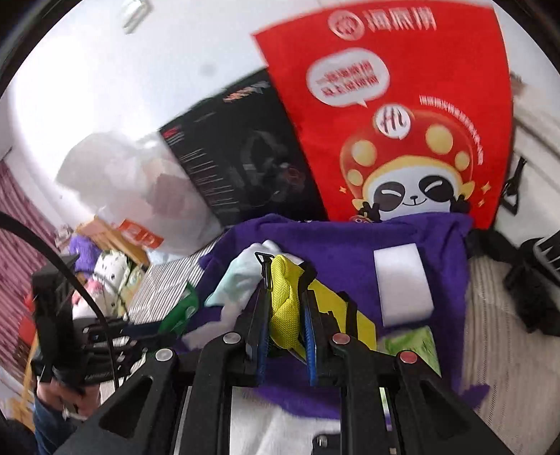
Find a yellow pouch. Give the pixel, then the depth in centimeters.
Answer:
(285, 312), 10.2 centimeters

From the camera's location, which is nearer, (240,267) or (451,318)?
(451,318)

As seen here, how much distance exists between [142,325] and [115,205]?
0.207 meters

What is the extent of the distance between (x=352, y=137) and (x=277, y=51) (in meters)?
0.112

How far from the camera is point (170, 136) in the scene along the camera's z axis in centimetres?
28.2

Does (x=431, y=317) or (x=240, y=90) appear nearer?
(x=431, y=317)

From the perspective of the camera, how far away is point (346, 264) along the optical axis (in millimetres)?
262

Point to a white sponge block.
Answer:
[402,282]

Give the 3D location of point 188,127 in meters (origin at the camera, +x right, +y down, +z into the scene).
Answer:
(-0.125, -0.138, 0.262)

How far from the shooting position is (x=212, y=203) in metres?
0.370

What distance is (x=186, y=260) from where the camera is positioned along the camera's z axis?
426 mm

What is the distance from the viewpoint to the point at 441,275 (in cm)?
18.6

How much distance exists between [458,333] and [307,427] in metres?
0.165

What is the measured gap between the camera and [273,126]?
228 mm

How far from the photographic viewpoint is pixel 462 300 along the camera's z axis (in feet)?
0.464

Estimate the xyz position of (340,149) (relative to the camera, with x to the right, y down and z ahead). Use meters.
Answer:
(0.062, -0.081, 0.215)

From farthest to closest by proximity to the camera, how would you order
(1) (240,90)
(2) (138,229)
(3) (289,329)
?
(2) (138,229) → (1) (240,90) → (3) (289,329)

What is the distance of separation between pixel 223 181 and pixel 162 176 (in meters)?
0.125

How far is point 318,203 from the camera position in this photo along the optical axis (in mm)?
292
